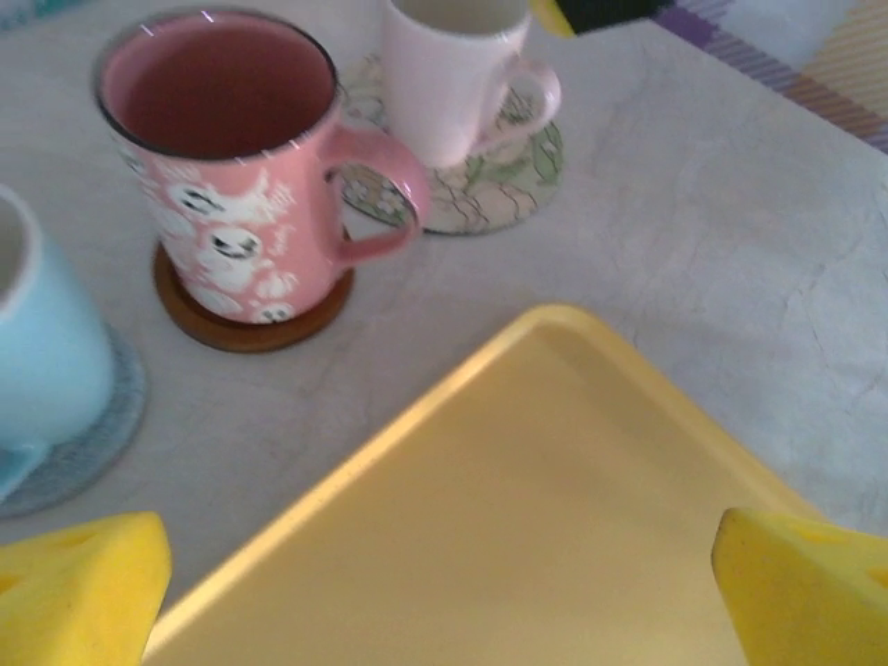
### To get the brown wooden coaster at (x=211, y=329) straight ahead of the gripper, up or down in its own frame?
down

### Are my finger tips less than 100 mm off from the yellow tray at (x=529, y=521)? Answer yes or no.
no

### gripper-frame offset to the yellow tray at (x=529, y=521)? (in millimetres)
right 44 mm, down 123 mm and forward 127 mm

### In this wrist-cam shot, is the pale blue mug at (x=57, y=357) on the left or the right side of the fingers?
left

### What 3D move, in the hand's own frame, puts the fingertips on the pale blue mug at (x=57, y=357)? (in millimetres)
left 137 mm, down 21 mm and forward 104 mm

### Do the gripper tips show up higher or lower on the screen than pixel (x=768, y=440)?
lower

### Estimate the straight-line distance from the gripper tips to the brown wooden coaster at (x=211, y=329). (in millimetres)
around 224 mm

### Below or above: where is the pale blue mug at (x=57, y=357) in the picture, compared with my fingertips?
above

